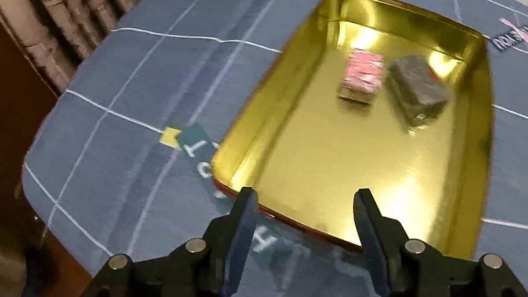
the pink pack located at [363, 73] distance from lens (mm):
229
the pink pack located at [363, 73] measured width (mm):
34
the gold tin located at [481, 126] camera range (mm):
190
the grey pack located at [417, 88] camera depth (mm):
216
